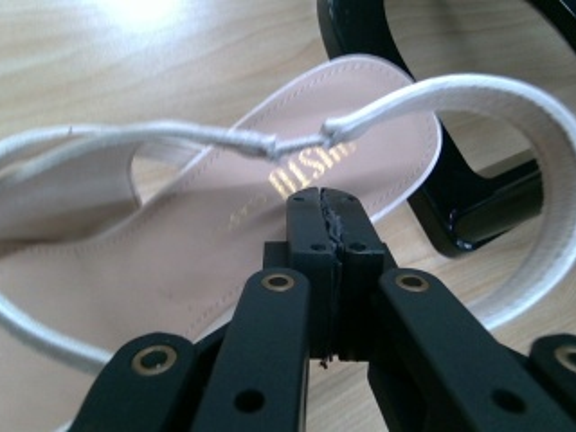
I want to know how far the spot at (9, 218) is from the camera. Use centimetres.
About 13.0 centimetres.

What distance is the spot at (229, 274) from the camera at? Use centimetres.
The spot at (229, 274) sits about 13.9 centimetres away.

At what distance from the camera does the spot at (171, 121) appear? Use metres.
It's 0.174 metres away.

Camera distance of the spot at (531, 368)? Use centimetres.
Its depth is about 5.8 centimetres.

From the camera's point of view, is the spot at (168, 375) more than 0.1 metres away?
No

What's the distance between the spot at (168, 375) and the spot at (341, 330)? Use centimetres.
Just about 4.2 centimetres.

